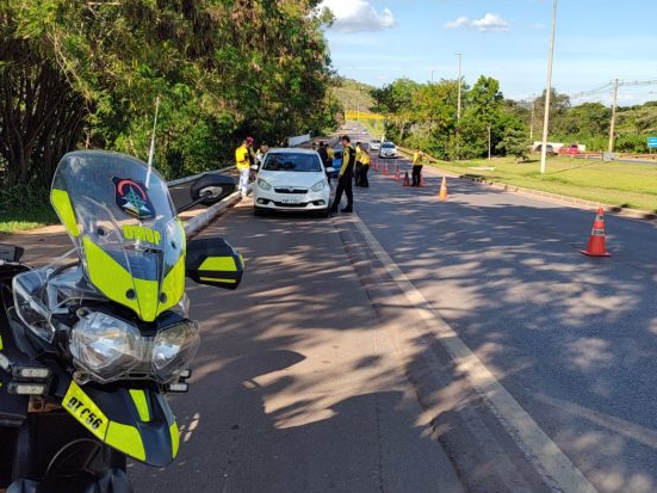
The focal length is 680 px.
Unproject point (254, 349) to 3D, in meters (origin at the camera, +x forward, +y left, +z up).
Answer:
(5.90, 0.63, -0.88)

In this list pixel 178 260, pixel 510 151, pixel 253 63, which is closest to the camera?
pixel 178 260

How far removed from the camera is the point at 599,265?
33.3 feet

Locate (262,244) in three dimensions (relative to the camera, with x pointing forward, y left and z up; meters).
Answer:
(12.08, 1.15, 0.04)

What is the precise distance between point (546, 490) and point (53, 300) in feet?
8.69

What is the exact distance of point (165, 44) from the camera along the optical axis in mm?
12819

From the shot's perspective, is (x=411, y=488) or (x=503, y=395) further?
(x=503, y=395)

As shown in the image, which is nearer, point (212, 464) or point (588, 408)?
point (212, 464)

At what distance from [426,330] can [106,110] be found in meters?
12.9

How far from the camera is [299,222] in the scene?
51.8ft

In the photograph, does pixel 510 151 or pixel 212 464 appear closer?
pixel 212 464

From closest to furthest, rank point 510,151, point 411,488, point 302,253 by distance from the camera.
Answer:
1. point 411,488
2. point 302,253
3. point 510,151

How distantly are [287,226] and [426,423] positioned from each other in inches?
427

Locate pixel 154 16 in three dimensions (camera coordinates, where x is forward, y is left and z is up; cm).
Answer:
(1205, 302, 399)

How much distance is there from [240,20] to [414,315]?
16851 millimetres

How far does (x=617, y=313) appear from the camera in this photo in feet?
23.7

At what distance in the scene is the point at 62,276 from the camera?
2.18 m

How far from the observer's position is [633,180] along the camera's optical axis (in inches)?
1388

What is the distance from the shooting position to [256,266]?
32.0ft

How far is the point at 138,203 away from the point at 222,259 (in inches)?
16.6

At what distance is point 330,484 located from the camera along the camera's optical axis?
3582mm

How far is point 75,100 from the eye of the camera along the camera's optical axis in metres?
17.3

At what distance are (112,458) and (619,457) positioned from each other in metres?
2.97
